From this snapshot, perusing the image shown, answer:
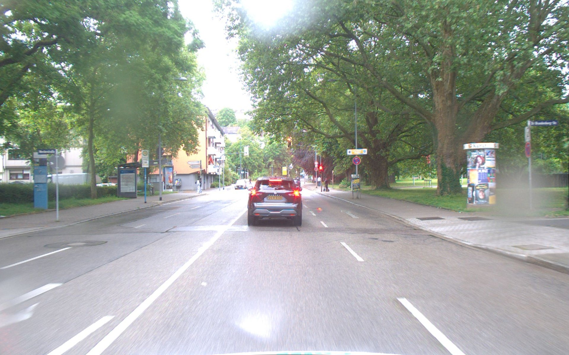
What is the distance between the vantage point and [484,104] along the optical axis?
94.8ft

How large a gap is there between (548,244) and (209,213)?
14.9 m

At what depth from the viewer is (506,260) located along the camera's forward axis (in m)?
9.34

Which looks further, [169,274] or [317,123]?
[317,123]

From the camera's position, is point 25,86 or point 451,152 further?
point 25,86

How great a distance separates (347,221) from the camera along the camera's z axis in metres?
18.4

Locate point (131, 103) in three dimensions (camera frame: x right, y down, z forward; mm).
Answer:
(-11839, -5105, 35979)

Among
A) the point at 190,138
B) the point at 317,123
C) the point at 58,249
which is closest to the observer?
the point at 58,249

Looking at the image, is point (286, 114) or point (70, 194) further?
point (286, 114)

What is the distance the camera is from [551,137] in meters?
33.3

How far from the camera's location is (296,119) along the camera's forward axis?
5143cm

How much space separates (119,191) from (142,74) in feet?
72.0

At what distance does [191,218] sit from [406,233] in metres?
9.21

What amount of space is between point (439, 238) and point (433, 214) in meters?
6.83

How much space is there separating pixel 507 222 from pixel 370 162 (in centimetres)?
3116

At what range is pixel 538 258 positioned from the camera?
9.08 meters

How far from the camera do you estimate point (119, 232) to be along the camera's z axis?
1488cm

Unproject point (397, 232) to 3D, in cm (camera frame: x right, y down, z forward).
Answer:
(334, 169, 1478)

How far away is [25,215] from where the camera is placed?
2127cm

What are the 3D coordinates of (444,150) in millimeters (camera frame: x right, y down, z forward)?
(9219, -1364, 28460)

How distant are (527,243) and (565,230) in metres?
2.93

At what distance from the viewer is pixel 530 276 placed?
7613 millimetres

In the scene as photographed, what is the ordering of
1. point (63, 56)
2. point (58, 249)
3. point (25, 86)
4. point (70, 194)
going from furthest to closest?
point (70, 194), point (25, 86), point (63, 56), point (58, 249)
